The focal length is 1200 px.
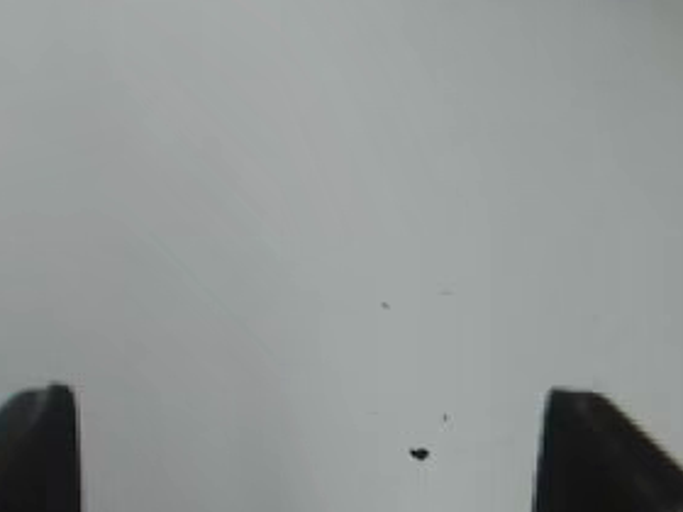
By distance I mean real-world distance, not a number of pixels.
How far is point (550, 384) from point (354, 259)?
0.063 m

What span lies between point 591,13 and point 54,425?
11.76 inches

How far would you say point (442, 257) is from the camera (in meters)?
0.343

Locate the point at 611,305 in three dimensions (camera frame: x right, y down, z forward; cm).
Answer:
(7.5, 1.4, 34.1)

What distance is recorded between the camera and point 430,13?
0.372 meters

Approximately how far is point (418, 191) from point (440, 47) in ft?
0.161

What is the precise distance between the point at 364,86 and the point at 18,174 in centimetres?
10.6

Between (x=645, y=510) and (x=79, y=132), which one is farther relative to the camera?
(x=79, y=132)

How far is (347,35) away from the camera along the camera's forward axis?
0.368 metres

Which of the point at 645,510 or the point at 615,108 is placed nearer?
the point at 645,510

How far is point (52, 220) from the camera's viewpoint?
0.342 meters

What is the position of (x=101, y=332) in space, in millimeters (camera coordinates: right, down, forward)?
(-66, 21, 331)

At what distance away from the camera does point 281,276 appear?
1.112 ft

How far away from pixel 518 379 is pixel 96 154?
0.136 metres

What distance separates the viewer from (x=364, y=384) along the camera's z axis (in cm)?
32.9

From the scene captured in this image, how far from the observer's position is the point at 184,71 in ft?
1.184

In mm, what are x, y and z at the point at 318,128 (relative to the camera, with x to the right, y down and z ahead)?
(-7, -38, 356)

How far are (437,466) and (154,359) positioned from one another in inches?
3.19

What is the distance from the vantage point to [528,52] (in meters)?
0.368

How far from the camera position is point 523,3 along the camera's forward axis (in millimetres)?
374

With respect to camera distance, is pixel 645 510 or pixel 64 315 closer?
pixel 645 510
